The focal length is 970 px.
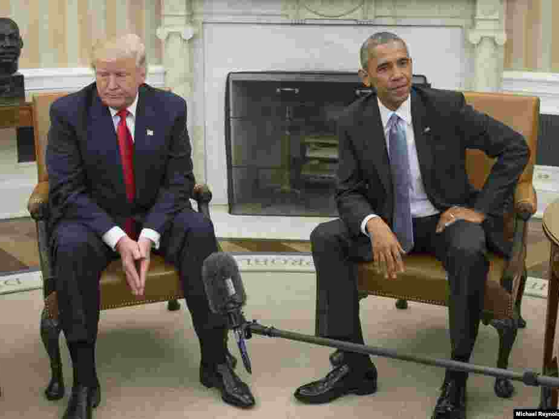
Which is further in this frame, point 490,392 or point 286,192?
point 286,192

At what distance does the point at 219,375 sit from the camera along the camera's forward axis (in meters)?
3.21

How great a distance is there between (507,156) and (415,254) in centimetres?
45

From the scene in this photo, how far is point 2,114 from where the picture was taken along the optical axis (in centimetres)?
499

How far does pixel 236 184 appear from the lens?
573cm

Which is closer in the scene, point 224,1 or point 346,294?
point 346,294

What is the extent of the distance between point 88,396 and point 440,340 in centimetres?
139

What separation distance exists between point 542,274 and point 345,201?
1617 millimetres

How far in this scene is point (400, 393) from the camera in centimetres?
322

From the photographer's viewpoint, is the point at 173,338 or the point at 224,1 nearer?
the point at 173,338

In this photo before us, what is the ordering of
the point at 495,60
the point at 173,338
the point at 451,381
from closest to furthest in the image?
the point at 451,381 → the point at 173,338 → the point at 495,60

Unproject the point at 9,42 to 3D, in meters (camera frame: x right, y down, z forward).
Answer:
(-1.41, -0.87, 5.04)

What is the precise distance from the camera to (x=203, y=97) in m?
5.62

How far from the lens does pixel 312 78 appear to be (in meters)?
5.48

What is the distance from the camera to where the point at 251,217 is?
5.56 metres

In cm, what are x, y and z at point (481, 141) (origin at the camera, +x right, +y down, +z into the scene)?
(69, -23, 330)

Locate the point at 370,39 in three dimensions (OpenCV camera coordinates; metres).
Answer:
(0.31, -0.57, 3.27)

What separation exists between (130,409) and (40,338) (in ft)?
2.51

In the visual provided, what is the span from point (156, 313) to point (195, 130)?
6.13ft

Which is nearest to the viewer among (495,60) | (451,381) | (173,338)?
(451,381)

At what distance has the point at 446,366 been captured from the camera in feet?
4.12

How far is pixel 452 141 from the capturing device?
10.8ft

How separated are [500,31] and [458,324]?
8.99ft
